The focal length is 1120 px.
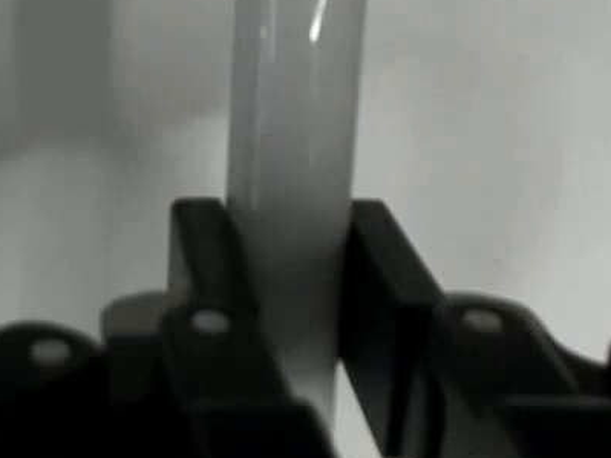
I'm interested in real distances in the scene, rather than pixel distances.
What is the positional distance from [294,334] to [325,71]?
0.123 ft

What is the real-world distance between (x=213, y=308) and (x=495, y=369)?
0.03 metres

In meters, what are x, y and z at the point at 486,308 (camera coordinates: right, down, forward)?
(0.020, 0.009, 0.137)

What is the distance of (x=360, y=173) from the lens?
251mm

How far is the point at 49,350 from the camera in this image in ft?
0.39

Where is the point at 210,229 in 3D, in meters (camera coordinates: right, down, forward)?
(-0.013, 0.000, 0.156)

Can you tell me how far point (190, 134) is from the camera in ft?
0.77

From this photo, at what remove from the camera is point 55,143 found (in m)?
0.23

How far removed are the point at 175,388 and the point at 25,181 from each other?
12.5cm

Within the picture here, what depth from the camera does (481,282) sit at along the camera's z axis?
10.49 inches

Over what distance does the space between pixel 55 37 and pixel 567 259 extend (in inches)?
4.91

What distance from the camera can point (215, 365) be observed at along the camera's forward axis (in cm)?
12.1

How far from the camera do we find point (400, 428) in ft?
0.48

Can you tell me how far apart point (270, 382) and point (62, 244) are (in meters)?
0.13

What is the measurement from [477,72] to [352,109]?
93 millimetres

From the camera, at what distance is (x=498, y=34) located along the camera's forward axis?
0.25 meters

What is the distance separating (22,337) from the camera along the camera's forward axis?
0.12 m

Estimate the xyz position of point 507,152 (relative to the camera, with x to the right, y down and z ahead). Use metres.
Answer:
(0.042, -0.017, 0.256)
